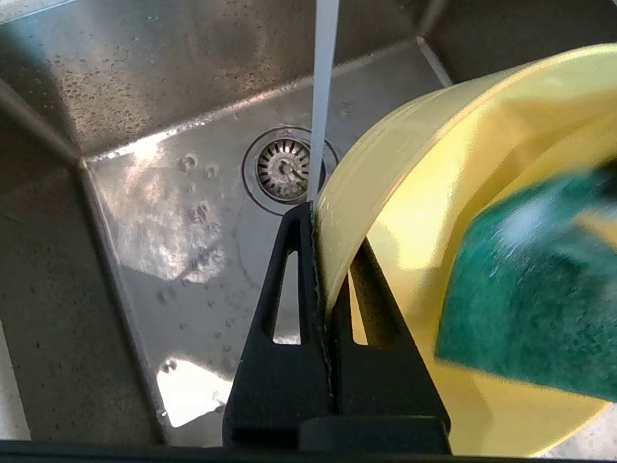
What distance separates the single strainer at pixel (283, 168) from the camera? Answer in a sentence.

The single strainer at pixel (283, 168) appears at a camera distance of 49.3 centimeters.

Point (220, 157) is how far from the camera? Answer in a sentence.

From the viewpoint of this photo, point (220, 157) is 49.0 centimeters away.

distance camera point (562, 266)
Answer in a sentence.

In camera coordinates, point (562, 266) has a depth of 12.9 centimeters.

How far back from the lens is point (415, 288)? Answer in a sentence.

Looking through the camera, point (415, 288) is about 16.9 centimeters away.

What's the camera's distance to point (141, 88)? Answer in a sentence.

Along the camera's viewing axis, point (141, 88) is 41.8 centimeters out.

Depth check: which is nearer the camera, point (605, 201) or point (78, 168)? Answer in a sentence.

For point (605, 201) versus point (78, 168), closer to the camera is point (605, 201).

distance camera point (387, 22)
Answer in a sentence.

Point (387, 22) is at a depth of 49.1 centimeters.

